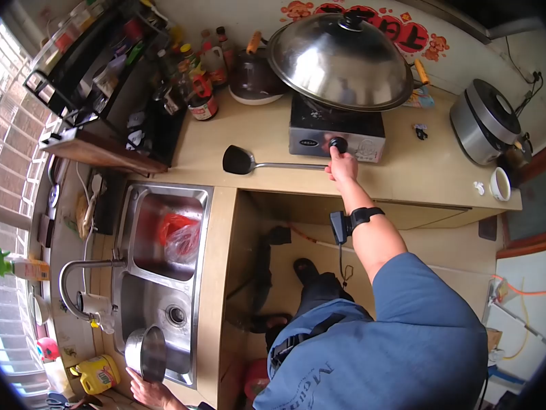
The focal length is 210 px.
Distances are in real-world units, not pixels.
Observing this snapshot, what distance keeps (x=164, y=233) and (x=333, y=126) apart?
67.5 cm

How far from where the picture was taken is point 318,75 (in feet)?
1.494

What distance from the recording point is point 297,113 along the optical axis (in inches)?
22.22

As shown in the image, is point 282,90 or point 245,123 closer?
point 282,90

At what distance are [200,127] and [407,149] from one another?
75.8 cm

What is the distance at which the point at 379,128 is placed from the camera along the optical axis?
546 millimetres

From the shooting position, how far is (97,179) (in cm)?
53.1

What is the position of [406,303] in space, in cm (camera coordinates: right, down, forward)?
(17.1, 13.0, 20.9)

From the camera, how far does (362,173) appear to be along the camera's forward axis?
62.4 cm

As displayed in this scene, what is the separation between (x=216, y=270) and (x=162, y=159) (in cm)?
41.6

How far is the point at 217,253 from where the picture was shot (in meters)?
0.586

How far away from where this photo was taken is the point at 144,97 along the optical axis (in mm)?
629

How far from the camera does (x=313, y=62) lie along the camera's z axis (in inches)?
17.54

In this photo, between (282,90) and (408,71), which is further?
(282,90)

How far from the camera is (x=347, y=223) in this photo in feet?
1.401

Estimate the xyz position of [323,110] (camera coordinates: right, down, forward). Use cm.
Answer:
(15.3, -27.9, 56.5)

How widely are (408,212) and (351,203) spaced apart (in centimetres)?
48.2

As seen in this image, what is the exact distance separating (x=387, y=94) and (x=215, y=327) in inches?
32.36

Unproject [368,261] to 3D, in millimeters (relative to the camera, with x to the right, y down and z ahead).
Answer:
(182, 109, 360)

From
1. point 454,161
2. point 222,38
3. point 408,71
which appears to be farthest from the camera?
point 454,161

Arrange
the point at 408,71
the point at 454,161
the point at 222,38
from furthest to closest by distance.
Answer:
the point at 454,161, the point at 222,38, the point at 408,71

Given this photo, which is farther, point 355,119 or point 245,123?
point 245,123

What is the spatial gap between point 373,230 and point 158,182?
680 mm
